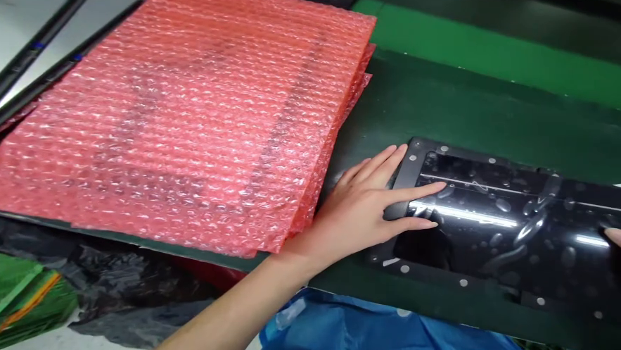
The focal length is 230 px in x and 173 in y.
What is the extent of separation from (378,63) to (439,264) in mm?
337

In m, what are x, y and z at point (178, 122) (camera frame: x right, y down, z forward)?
(-0.091, -0.052, 0.200)

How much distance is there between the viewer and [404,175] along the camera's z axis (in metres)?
0.243

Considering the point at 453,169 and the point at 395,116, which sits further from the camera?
the point at 395,116

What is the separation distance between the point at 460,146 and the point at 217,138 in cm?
25.2

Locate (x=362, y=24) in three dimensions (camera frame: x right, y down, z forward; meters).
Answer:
(0.047, -0.193, 0.208)

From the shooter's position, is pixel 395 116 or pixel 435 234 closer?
pixel 435 234

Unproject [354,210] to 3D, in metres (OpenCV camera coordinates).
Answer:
(0.039, 0.042, 0.207)

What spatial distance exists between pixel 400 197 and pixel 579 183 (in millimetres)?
199

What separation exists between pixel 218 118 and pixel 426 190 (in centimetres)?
20.0

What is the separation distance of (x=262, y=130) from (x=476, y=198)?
22.2 centimetres

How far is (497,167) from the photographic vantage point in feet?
0.713

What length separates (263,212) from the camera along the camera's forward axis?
175mm

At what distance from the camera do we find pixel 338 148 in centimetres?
27.9

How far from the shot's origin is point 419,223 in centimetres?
21.6

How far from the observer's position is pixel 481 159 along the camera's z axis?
0.229 meters

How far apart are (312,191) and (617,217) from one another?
0.304 m

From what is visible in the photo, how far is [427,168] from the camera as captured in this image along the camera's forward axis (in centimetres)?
23.9

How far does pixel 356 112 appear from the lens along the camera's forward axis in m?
0.285

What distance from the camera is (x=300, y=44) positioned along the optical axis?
0.206m
